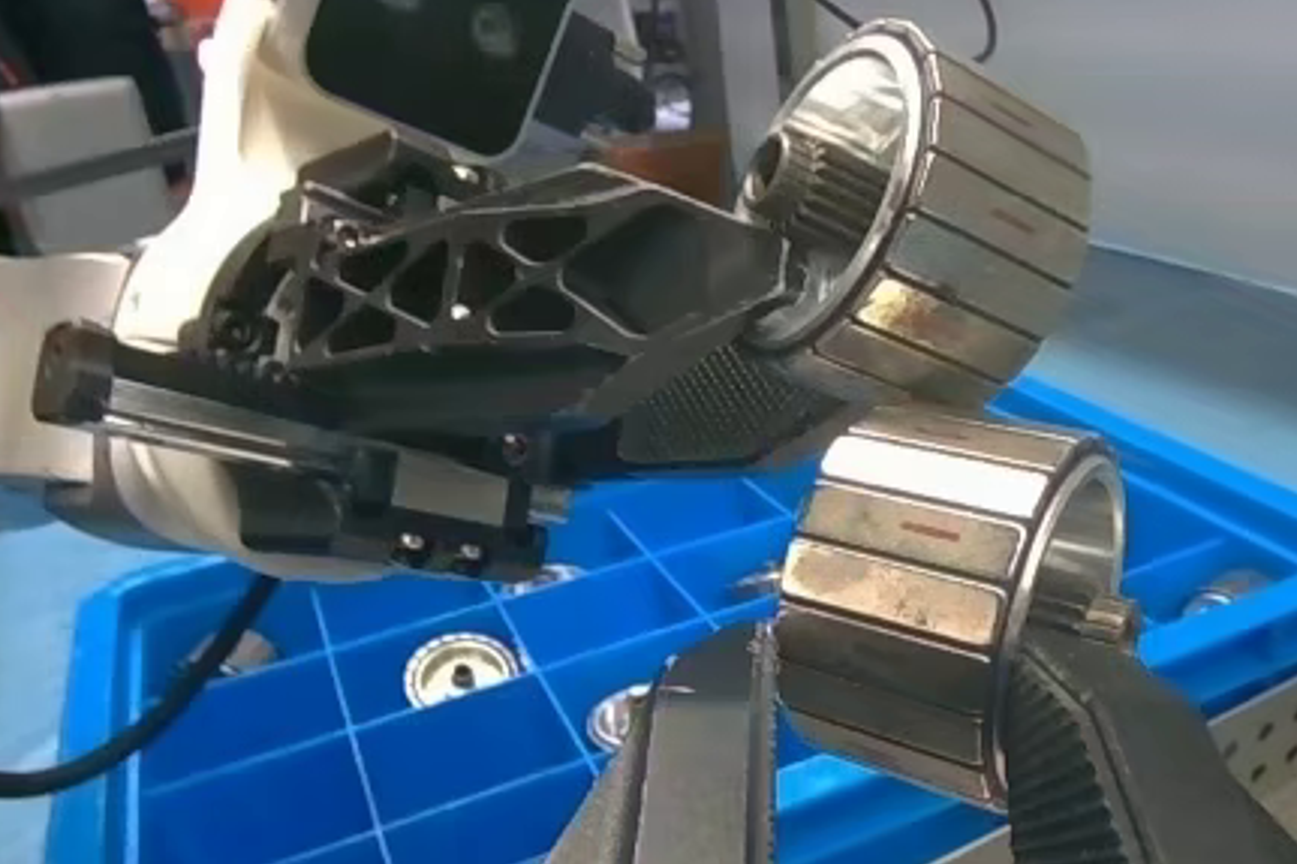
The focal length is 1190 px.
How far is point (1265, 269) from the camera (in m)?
0.768
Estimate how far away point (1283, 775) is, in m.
0.350
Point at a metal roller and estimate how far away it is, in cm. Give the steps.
Pixel: (952, 531)
Endpoints: (900, 774), (1016, 426)
Size in pixels = √((1016 − 900)² + (774 − 426)²) = 367 px
Actual size ≈ 3.3 cm
Depth = focal length × actual size ÷ size in pixels = 1190 × 3.3 ÷ 367 = 10.7 cm
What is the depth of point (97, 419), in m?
0.171
